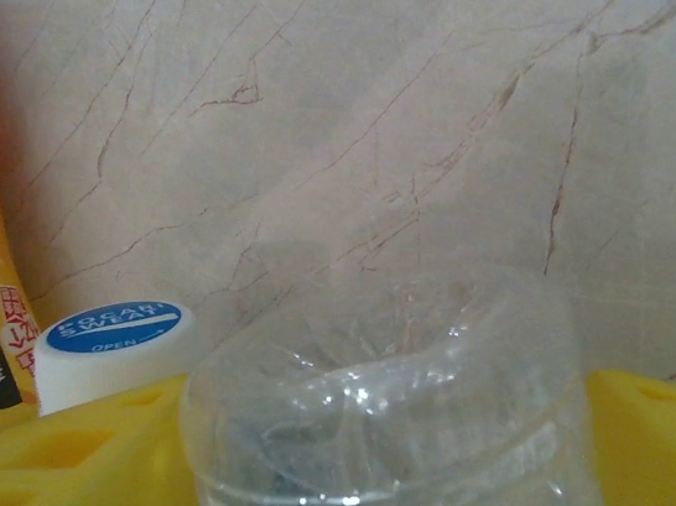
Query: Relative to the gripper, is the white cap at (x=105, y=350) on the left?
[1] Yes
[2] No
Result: [1] Yes
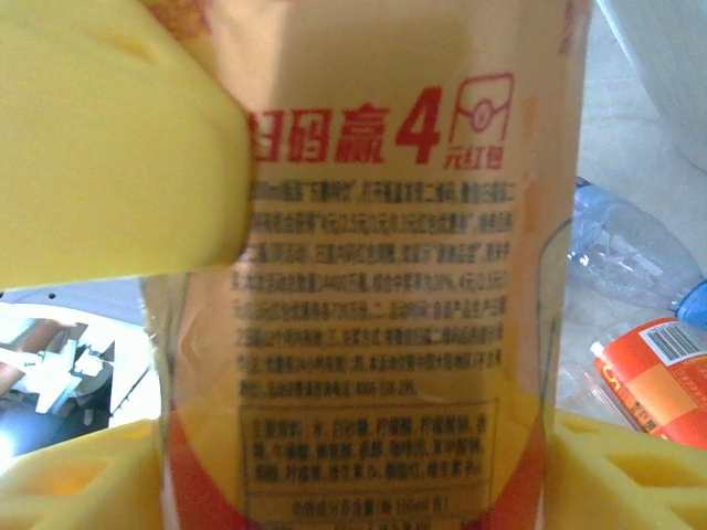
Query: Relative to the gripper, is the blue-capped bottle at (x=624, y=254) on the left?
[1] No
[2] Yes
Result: [1] No
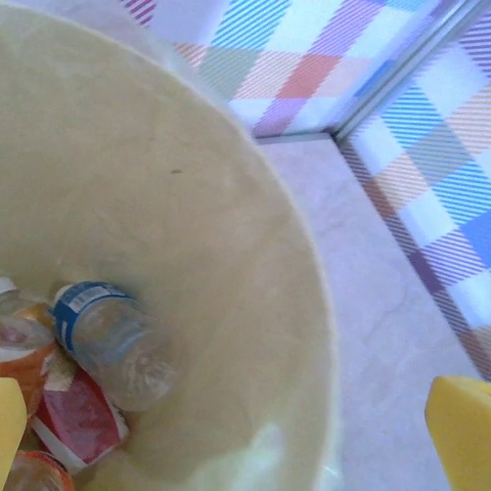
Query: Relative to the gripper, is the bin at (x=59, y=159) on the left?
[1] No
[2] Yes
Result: [2] Yes
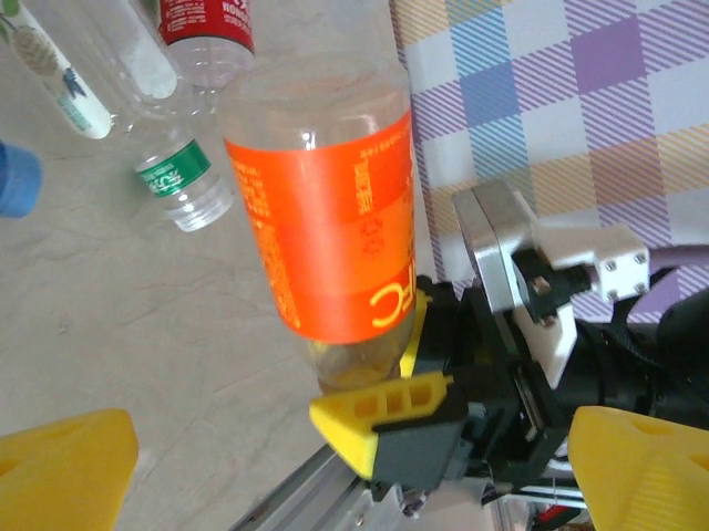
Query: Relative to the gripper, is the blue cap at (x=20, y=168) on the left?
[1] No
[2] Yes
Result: [2] Yes
